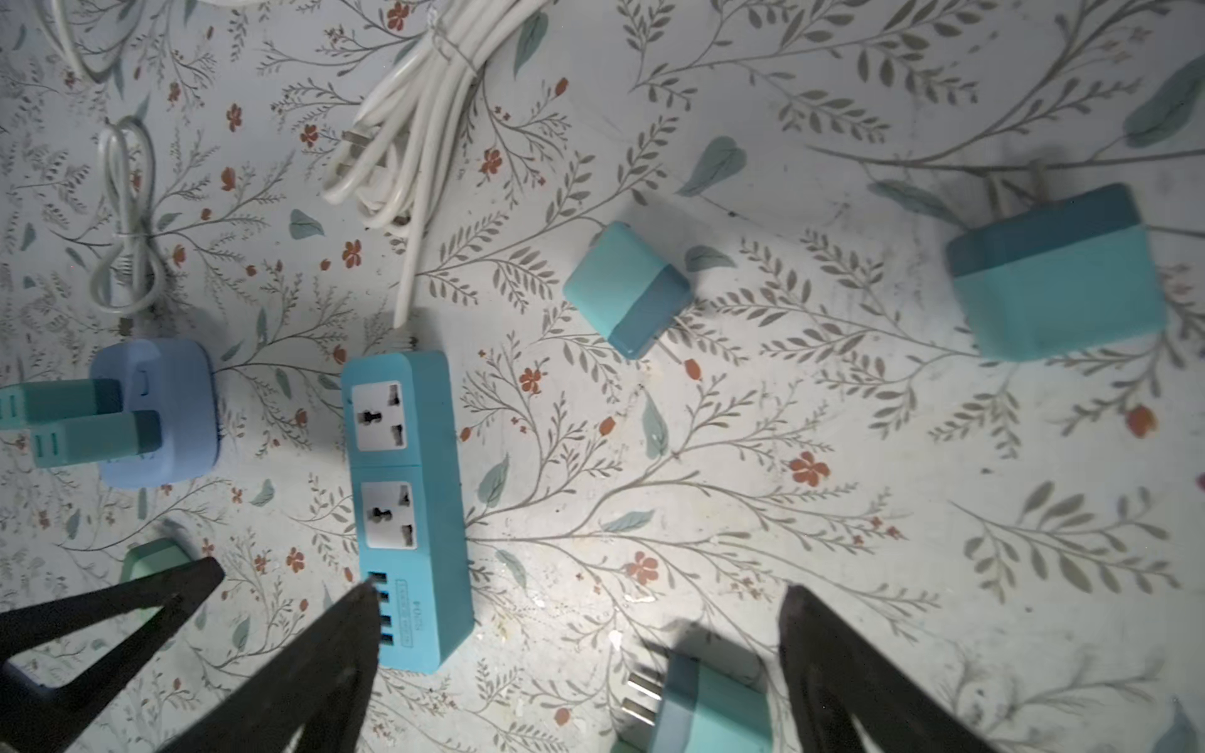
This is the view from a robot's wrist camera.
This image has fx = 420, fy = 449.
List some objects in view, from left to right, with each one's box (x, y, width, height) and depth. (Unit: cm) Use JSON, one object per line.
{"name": "white cable bundle", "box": [88, 117, 78, 200], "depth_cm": 32.3}
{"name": "blue charging dock", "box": [89, 338, 129, 151], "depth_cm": 28.9}
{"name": "white cable bundle", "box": [323, 0, 224, 328], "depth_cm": 22.4}
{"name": "teal power strip", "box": [341, 351, 133, 322], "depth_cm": 22.1}
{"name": "teal plug adapter", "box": [564, 222, 128, 138], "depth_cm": 18.3}
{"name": "teal plug adapter", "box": [622, 653, 151, 100], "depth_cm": 17.8}

